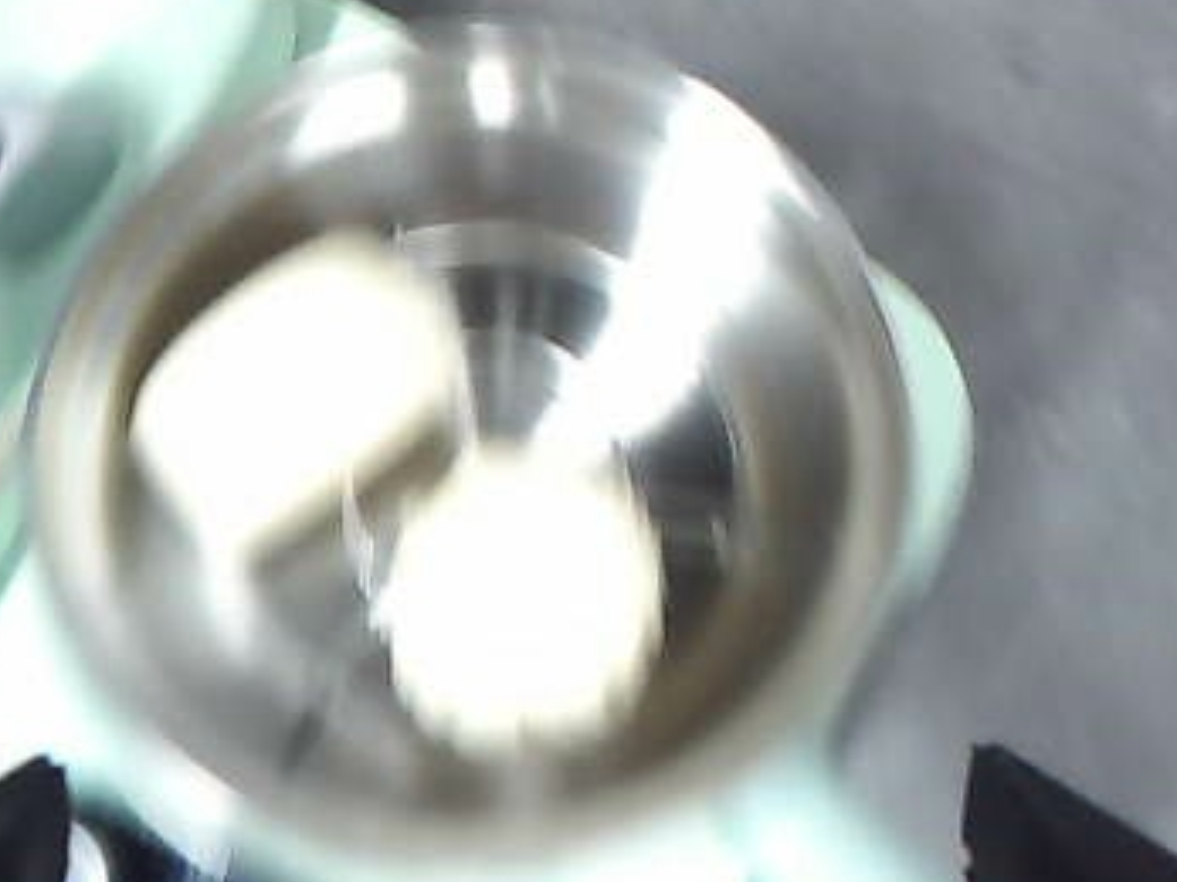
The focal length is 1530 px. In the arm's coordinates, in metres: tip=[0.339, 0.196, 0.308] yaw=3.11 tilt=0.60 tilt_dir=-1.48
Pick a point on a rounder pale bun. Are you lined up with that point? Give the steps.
Rounder pale bun: pixel (520, 595)
Spot straight below the gripper: (582, 794)
Gap right in the picture: about -0.012 m
Gap up in the picture: about 0.037 m
Picture right, in the arm's axes = (cos(yaw), sin(yaw)) = (cos(3.11), sin(3.11)) = (-1.000, 0.032)
Picture up, in the arm's axes = (-sin(yaw), cos(yaw)) = (-0.032, -1.000)
Move = gap right * picture right + gap up * picture up = -0.012 * (-1.000, 0.032) + 0.037 * (-0.032, -1.000) = (0.011, -0.037) m
Goal = tip + move = (0.339, 0.196) + (0.011, -0.037) = (0.350, 0.159) m
Distance to move = sqrt(0.011^2 + (-0.037)^2) = 0.039 m
Lined up (within 0.02 m)? 0.039 >= 0.02, so no
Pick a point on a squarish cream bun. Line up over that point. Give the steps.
Squarish cream bun: pixel (290, 391)
Spot straight below the gripper: (582, 794)
Gap right in the picture: about -0.053 m
Gap up in the picture: about 0.071 m
Picture right, in the arm's axes = (cos(yaw), sin(yaw)) = (cos(3.11), sin(3.11)) = (-1.000, 0.032)
Picture up, in the arm's axes = (-sin(yaw), cos(yaw)) = (-0.032, -1.000)
Move = gap right * picture right + gap up * picture up = -0.053 * (-1.000, 0.032) + 0.071 * (-0.032, -1.000) = (0.051, -0.073) m
Goal = tip + move = (0.339, 0.196) + (0.051, -0.073) = (0.390, 0.123) m
Distance to move = sqrt(0.051^2 + (-0.073)^2) = 0.089 m
Lined up already (within 0.02 m)? 0.089 >= 0.02, so no
